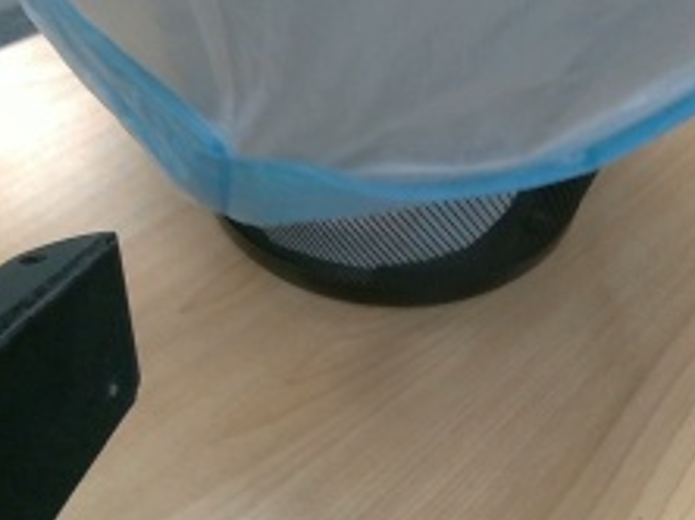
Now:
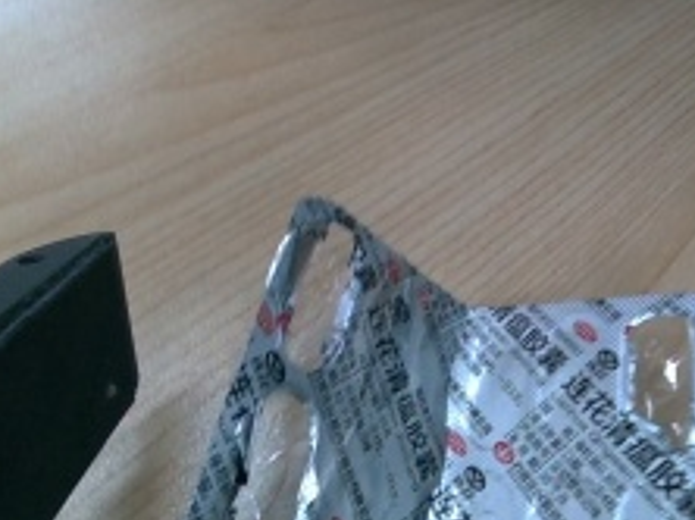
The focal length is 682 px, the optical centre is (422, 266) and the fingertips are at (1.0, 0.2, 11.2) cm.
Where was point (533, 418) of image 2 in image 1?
out of view
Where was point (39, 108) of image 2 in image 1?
[155, 456]
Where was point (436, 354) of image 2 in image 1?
out of view
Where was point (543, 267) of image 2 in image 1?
out of view
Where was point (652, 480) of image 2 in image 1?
out of view
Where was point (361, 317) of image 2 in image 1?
out of view
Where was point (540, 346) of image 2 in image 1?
out of view
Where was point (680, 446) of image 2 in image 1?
out of view
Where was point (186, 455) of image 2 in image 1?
out of view
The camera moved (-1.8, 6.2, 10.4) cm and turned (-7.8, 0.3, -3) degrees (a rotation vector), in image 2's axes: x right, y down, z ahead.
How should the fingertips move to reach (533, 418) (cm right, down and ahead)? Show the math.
In image 1: out of view, so can't triangulate
Estimated depth ≈ 10.8 cm
Right of the camera = (x − centre x) × depth / focal length = (533 − 422) × 10.8 / 682 = 1.8 cm
Down from the camera = (y − centre y) × depth / focal length = (418 − 266) × 10.8 / 682 = 2.4 cm
From the fingertips = (right, down, depth) − fingertips = (1.8, 2.4, 10.8) − (1.0, 0.2, 11.2) = (0.8, 2.2, -0.4) cm
Between the fingers? no
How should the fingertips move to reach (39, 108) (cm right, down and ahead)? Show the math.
In image 1: (155, 456)
Lens distortion: small
Corrected for the turn = (155, 456) rotated by (7.8, -0.3, 3) degrees = (151, 346)
Disparity in y = 346 − 108 = 238 px
Pixels from centre = 346 − 266 = 80 px
Depth = (focal length × move down − pixels from centre × move ahead) / disparity = (682 × 6.2 − 80 × 10.4) / 238 = (4228.4 − 832) / 238 = 3396.4 / 238 = 14.3 cm
Right of the camera = (x − centre x) × depth / focal length = (39 − 422) × 14.3 / 682 = -8.0 cm
Down from the camera = (y − centre y) × depth / focal length = (108 − 266) × 14.3 / 682 = -3.3 cm
From the fingertips = (right, down, depth) − fingertips = (-8.0, -3.3, 14.3) − (1.0, 0.2, 11.2) = (-9.0, -3.5, 3.1) cm
Between the fingers? no
